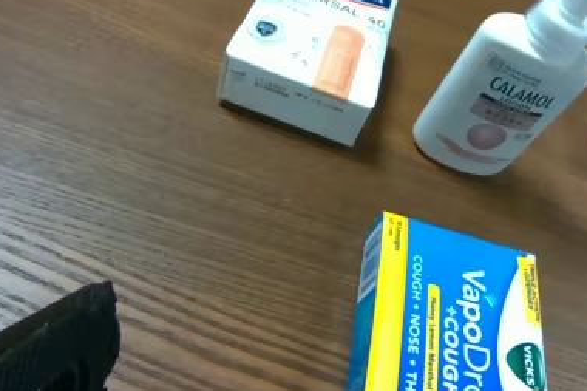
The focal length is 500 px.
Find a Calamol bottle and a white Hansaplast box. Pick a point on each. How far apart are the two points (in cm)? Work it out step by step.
Calamol bottle: at (521, 71), depth ≈ 23.8 cm
White Hansaplast box: at (305, 54), depth ≈ 26.3 cm
Difference in the image plane ≈ 10.6 cm
Depth difference = 26.3 − 23.8 = 2.5 cm
Straight-line distance = √(difference in the image plane² + depth difference²) = √(10.6² + 2.5²) = 10.9 cm
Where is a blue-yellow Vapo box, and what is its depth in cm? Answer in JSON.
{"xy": [448, 331], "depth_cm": 20.3}
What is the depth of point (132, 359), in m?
0.19
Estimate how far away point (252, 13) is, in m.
0.27
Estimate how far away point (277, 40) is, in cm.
26.3
